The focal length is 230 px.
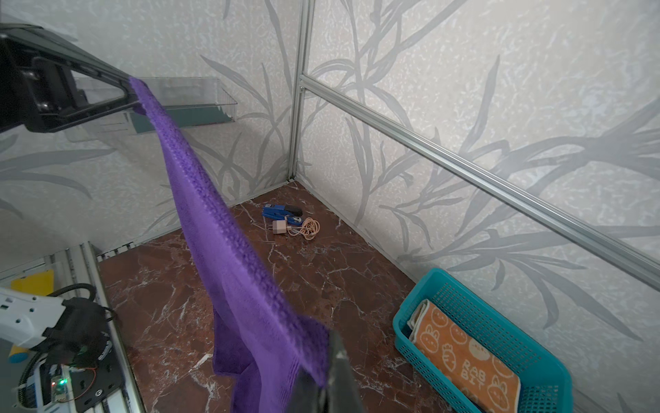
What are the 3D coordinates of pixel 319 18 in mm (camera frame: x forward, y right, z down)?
(731, -5, -556)

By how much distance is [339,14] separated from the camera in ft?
2.233

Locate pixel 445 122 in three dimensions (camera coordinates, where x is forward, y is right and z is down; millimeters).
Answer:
(582, 310, -199)

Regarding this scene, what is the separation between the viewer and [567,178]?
0.460 m

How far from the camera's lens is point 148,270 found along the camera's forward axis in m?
0.646

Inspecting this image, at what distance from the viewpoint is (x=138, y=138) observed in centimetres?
62.7

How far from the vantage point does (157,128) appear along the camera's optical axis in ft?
0.497

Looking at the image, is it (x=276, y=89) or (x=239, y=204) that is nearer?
(x=276, y=89)

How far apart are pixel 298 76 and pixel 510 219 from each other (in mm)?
775

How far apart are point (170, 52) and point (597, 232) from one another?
994 millimetres

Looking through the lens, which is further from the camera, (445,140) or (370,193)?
(370,193)

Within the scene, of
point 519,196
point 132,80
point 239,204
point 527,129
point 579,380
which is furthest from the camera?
point 239,204

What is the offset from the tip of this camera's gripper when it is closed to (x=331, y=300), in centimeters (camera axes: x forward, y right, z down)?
(58.0, 3.0, 20.2)

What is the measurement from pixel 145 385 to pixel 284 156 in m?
0.809

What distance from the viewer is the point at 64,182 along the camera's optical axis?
0.570 m

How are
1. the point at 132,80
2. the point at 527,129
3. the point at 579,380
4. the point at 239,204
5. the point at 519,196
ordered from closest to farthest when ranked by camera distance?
the point at 132,80
the point at 527,129
the point at 519,196
the point at 579,380
the point at 239,204

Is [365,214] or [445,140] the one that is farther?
[365,214]

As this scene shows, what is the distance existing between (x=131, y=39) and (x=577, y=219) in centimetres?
100.8

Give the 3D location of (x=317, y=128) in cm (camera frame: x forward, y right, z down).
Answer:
(90.6, -1.7, -28.8)

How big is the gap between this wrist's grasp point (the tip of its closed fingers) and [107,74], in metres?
0.257

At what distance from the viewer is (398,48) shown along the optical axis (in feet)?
1.966

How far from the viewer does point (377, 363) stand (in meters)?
0.577

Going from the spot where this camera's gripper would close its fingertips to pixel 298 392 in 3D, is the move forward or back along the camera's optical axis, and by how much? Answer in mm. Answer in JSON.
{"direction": "back", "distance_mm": 31}

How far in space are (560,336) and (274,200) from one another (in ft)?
2.993

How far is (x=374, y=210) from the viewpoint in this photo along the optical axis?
0.844 metres

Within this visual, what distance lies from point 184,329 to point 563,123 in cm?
90.1

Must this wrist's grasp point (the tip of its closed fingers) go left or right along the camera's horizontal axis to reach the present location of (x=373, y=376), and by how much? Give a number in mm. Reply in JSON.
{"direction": "right", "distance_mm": 125}
